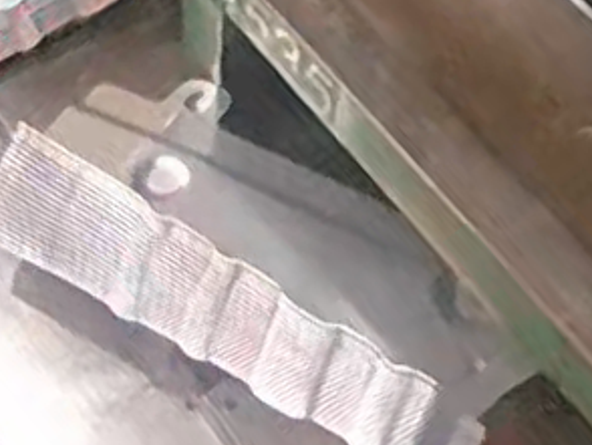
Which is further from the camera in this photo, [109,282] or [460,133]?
[109,282]

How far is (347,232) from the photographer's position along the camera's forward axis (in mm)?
631

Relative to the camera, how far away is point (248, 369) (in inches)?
22.40

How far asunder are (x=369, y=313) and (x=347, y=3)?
0.528 ft

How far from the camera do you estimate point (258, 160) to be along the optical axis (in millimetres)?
655

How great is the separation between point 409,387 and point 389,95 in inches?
5.24

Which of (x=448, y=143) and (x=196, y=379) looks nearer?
(x=448, y=143)

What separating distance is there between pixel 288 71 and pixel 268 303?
0.116 meters

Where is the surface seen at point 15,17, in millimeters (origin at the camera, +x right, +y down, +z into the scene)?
(-174, -127, 686)

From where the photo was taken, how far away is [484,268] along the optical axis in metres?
0.529

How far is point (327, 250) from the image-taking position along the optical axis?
61.8 centimetres

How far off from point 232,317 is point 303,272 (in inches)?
2.20

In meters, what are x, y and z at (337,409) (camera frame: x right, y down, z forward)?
(0.020, 0.090, 0.550)

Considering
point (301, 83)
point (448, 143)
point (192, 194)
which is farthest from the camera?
point (192, 194)

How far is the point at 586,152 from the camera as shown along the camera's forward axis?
455 mm

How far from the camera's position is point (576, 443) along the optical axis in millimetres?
616

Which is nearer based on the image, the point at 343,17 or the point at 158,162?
the point at 343,17

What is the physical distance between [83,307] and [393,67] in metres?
0.251

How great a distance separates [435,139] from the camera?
1.668 ft

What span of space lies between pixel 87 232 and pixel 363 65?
0.172 meters

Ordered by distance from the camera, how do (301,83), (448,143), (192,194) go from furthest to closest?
(192,194), (301,83), (448,143)

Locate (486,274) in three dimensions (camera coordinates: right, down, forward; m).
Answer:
(0.087, 0.024, 0.529)

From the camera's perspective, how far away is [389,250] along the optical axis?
0.628m
